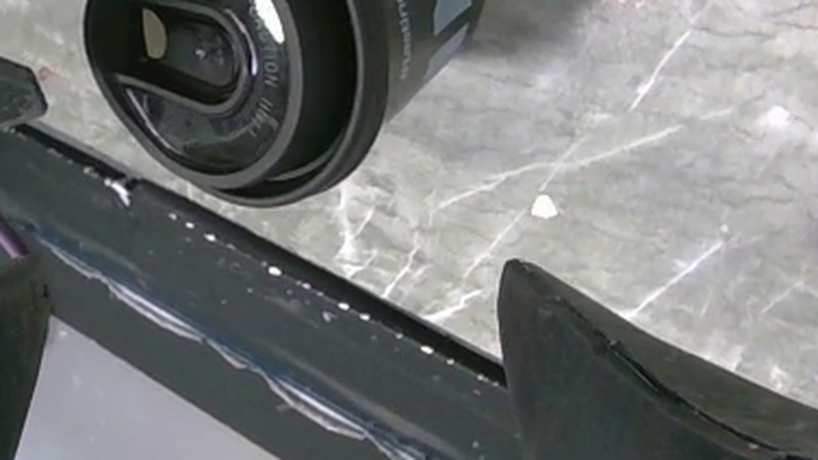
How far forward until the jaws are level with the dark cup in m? 0.073
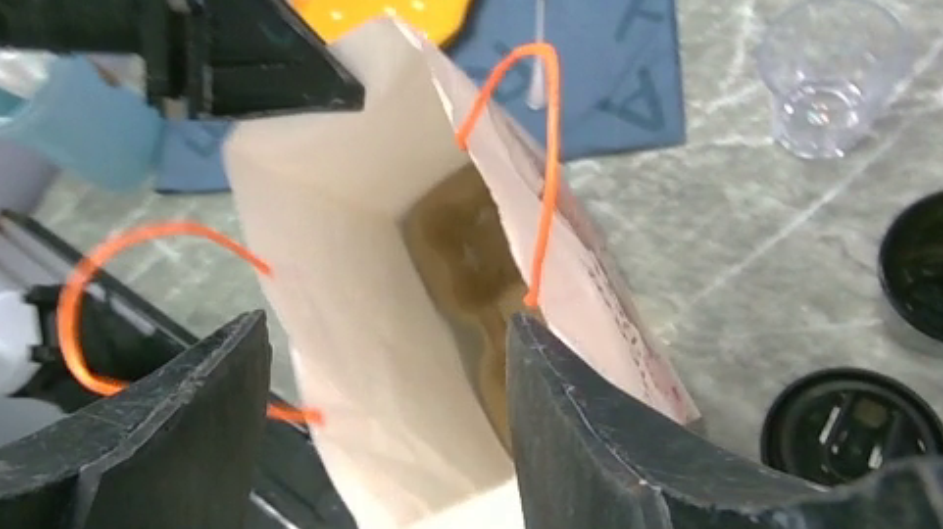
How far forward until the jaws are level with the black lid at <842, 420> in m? 0.103
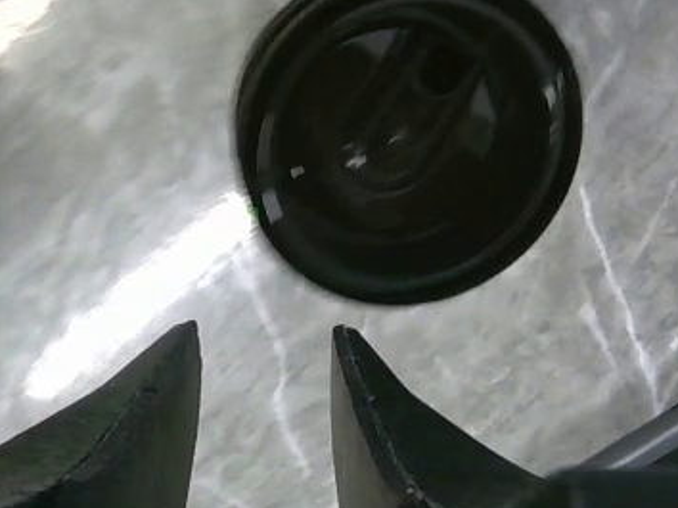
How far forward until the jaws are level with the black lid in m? 0.078
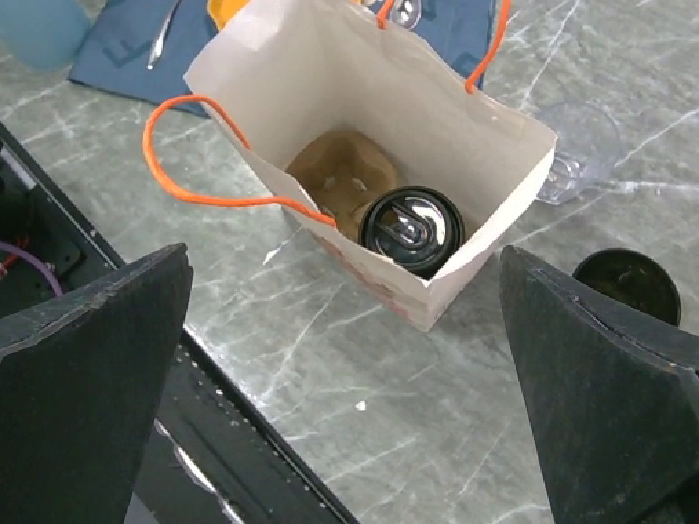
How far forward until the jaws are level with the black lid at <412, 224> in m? 0.190
